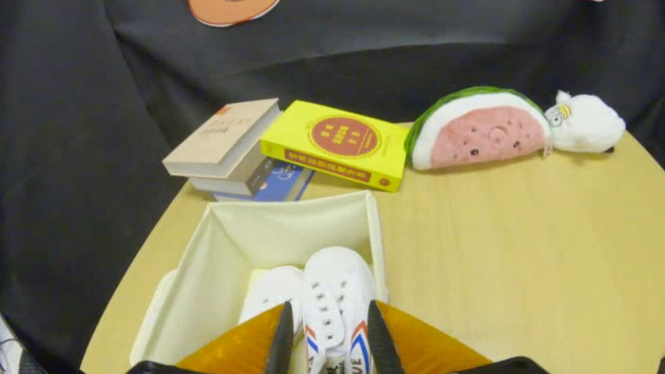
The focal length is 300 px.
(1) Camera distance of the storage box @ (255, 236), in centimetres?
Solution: Roughly 32.8 centimetres from the viewpoint.
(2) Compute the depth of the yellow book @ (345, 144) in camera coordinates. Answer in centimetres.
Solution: Maybe 53.1 centimetres.
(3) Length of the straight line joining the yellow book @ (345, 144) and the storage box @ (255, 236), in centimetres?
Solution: I get 27.3 centimetres.
